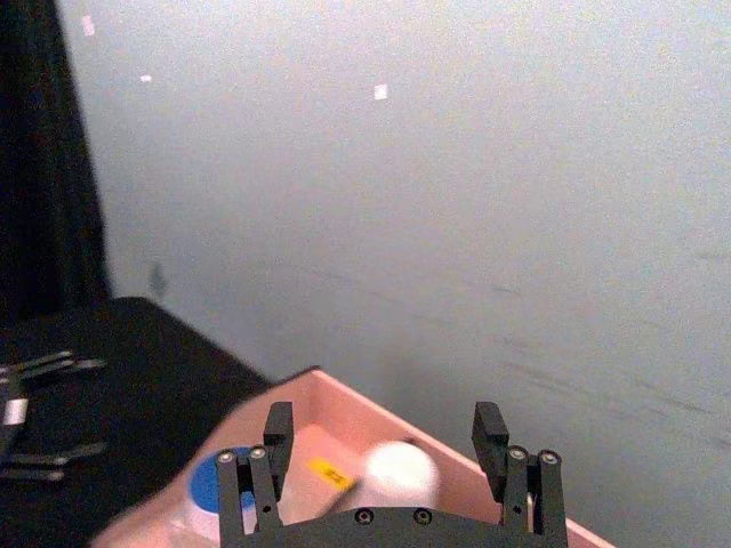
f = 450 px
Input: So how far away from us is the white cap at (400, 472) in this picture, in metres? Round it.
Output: approx. 0.20 m
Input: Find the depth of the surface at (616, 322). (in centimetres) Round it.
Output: approx. 30 cm
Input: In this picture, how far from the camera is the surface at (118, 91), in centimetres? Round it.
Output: approx. 71 cm
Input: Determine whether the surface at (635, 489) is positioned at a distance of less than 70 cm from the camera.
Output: yes
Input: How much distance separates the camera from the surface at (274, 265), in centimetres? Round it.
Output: approx. 54 cm
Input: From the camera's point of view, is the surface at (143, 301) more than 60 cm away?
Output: yes
